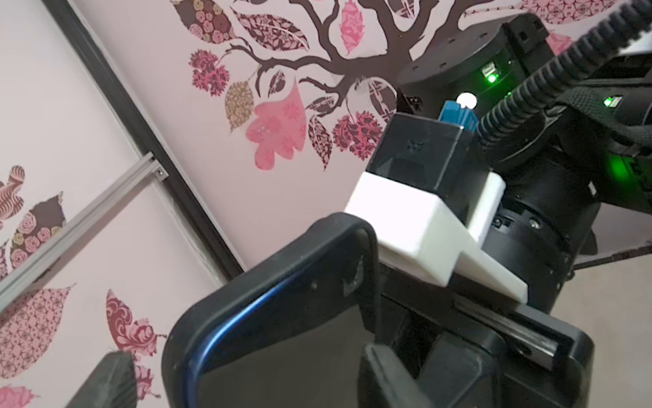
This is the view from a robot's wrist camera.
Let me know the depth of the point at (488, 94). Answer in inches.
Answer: I'd say 9.3 inches.
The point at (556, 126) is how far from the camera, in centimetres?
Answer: 25.7 centimetres from the camera.
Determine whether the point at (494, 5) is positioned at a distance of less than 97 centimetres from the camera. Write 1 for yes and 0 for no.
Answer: 1
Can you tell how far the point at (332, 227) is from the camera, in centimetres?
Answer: The depth is 13.7 centimetres.
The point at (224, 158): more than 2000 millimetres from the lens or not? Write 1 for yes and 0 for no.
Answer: 0
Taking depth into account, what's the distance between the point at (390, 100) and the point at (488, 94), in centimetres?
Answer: My estimate is 50.2 centimetres.
